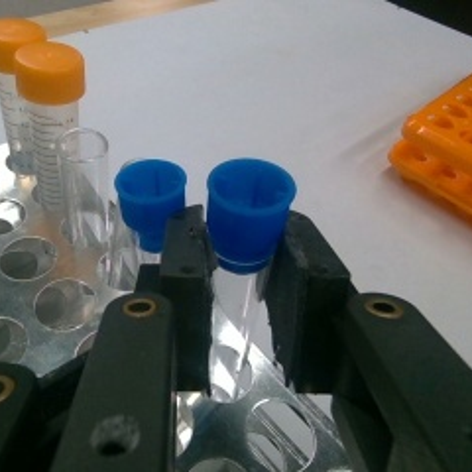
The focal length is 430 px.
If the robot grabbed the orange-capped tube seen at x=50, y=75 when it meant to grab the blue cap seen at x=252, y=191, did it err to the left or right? Left.
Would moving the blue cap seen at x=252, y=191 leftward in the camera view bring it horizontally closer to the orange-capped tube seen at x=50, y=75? Yes.
